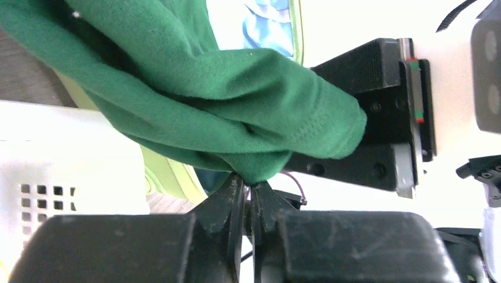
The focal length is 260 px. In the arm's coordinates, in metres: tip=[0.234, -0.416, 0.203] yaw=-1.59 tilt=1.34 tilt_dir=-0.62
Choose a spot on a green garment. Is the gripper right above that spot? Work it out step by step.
Green garment: pixel (227, 109)
Where the gripper would land: (246, 173)
Gap right in the picture ≈ -0.043 m
Gap up in the picture ≈ 0.030 m
Picture right, in the arm's axes = (cos(yaw), sin(yaw)) = (cos(-1.59), sin(-1.59)) = (-0.019, -1.000)
Picture up, in the arm's axes = (-sin(yaw), cos(yaw)) = (1.000, -0.019)
Move = gap right · picture right + gap up · picture up = -0.043 · (-0.019, -1.000) + 0.030 · (1.000, -0.019) = (0.031, 0.042) m
New position = tip + move = (0.234, -0.416) + (0.031, 0.042) = (0.265, -0.374) m
Length of the move = √(0.031² + 0.042²) = 0.052 m
Lined up (within 0.02 m)? 0.052 ≥ 0.02, so no
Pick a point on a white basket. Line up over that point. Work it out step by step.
White basket: pixel (72, 165)
Where the gripper would land: (246, 173)
Gap right in the picture ≈ -0.027 m
Gap up in the picture ≈ 0.004 m
Picture right, in the arm's axes = (cos(yaw), sin(yaw)) = (cos(-1.59), sin(-1.59)) = (-0.019, -1.000)
Picture up, in the arm's axes = (-sin(yaw), cos(yaw)) = (1.000, -0.019)
Move = gap right · picture right + gap up · picture up = -0.027 · (-0.019, -1.000) + 0.004 · (1.000, -0.019) = (0.005, 0.027) m
New position = tip + move = (0.234, -0.416) + (0.005, 0.027) = (0.239, -0.389) m
Length of the move = √(0.005² + 0.027²) = 0.027 m
Lined up to begin with (within 0.02 m)? 0.027 ≥ 0.02, so no
